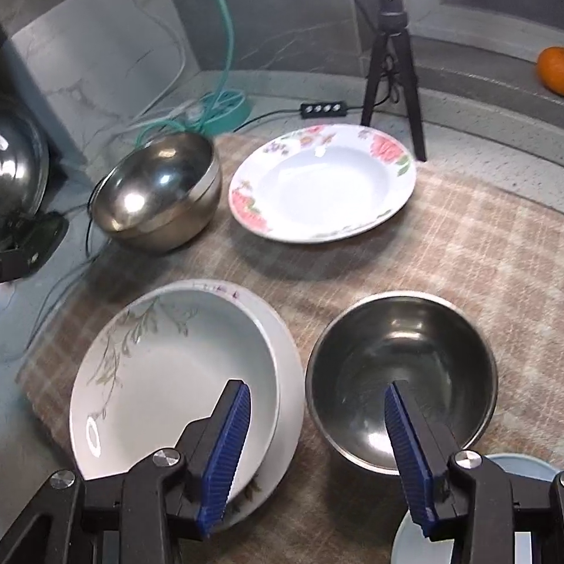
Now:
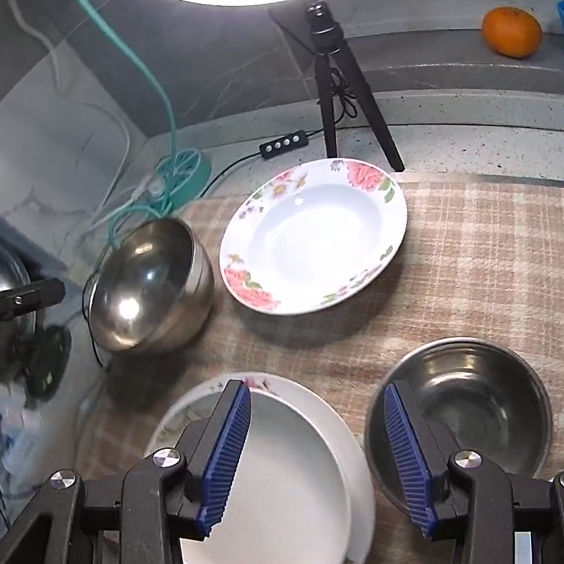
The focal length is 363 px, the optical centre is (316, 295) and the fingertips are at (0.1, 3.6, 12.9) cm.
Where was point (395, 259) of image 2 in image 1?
[389, 224]
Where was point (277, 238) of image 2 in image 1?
[289, 178]
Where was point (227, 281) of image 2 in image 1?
[231, 201]
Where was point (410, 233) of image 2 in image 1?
[411, 209]
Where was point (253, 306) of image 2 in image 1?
[248, 226]
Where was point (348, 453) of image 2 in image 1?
[290, 379]
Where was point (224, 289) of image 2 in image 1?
[226, 210]
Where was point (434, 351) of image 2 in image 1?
[399, 302]
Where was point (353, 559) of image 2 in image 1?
[261, 486]
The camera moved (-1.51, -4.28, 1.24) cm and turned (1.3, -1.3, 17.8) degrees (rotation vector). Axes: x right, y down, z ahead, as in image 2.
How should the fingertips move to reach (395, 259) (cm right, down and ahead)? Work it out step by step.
Match in image 1: (389, 224)
Lens distortion: small
Corrected for the turn = (389, 224) rotated by (-1.3, 1.3, -17.8) degrees = (373, 212)
Shift in y = 212 − 259 = -47 px
Pixels from centre = 212 − 295 = -83 px
Depth = (focal length × move down − pixels from centre × move ahead) / shift = (363 × (-4.28) − (-83) × 1.24) / (-47) = (-1553.64 − (-102.92)) / (-47) = -1450.72 / (-47) = 30.9 cm
Right of the camera ≈ 6.8 cm
Down from the camera ≈ -3.2 cm
Offset = (right, down, depth) − fingertips = (6.8, -3.2, 30.9) − (0.1, 3.6, 12.9) = (6.7, -6.8, 18.0) cm
Between the fingers? no
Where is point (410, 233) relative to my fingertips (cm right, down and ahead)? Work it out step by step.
Match in image 1: (411, 209)
Lens distortion: too large to triangulate
Depth by eye ≈ 32.0 cm
Right of the camera ≈ 8.5 cm
Down from the camera ≈ -5.6 cm
Offset = (right, down, depth) − fingertips = (8.5, -5.6, 32.0) − (0.1, 3.6, 12.9) = (8.4, -9.2, 19.1) cm
Between the fingers? no
